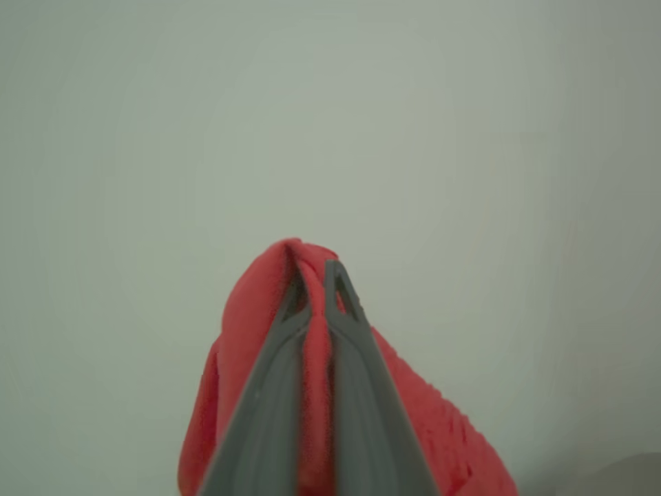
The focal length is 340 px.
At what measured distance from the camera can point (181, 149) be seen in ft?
1.21

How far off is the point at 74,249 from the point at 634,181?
0.88 metres

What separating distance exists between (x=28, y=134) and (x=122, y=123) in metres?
0.09

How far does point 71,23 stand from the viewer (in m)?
0.33

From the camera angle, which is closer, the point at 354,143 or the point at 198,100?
the point at 198,100

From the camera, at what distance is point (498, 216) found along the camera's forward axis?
503mm

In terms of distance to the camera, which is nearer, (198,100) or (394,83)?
(198,100)

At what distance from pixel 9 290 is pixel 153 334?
0.15 meters

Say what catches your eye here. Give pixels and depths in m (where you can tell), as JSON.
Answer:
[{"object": "plain pale wall", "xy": [79, 138], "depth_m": 0.336}, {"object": "garment", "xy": [244, 337]}]

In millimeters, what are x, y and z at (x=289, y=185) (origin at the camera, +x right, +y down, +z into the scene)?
(-50, -75, 406)

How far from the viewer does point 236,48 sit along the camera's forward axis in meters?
0.38

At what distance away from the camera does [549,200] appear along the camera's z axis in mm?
532

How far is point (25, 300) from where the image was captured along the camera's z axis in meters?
0.32

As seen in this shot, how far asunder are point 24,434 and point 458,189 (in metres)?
0.60

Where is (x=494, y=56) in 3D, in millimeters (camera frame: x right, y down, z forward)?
(229, -268, 481)

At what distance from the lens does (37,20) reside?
32.2cm

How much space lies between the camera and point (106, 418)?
1.150 feet

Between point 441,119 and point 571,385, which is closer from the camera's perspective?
point 441,119
